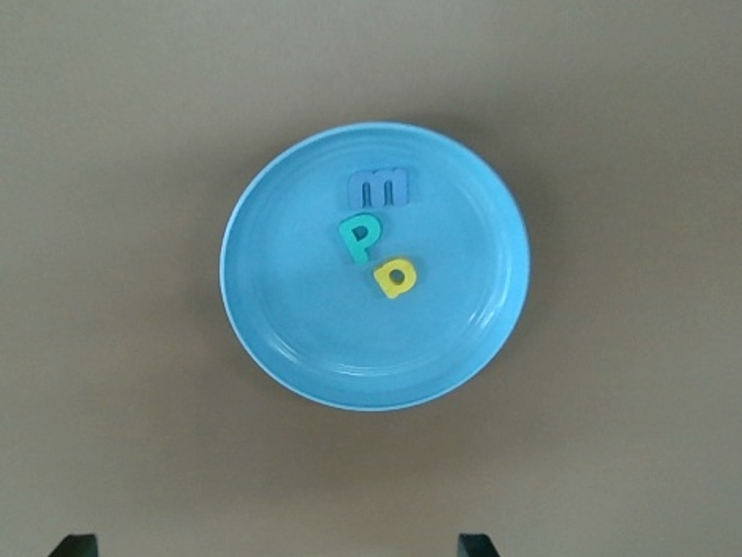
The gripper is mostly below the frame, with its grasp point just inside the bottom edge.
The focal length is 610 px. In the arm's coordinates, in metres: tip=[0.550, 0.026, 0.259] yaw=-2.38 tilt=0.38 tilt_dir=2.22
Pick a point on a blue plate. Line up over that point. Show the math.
Blue plate: at (284, 342)
Spot straight below the gripper: (319, 234)
Offset right in the image ≈ -0.024 m
Offset up in the image ≈ -0.075 m
Image right, in the arm's axes = (cos(yaw), sin(yaw)) = (cos(-2.38), sin(-2.38)) = (-0.724, -0.690)
Image up, in the arm's axes = (-sin(yaw), cos(yaw)) = (0.690, -0.724)
Move = offset right · image right + offset up · image up = -0.024 · (-0.724, -0.690) + (-0.075) · (0.690, -0.724) = (-0.034, 0.071) m
New position = tip + move = (0.550, 0.026) + (-0.034, 0.071) = (0.516, 0.097) m
Distance to move = √((-0.034)² + 0.071²) = 0.079 m
Lined up before moving (within 0.02 m)? 0.079 ≥ 0.02, so no
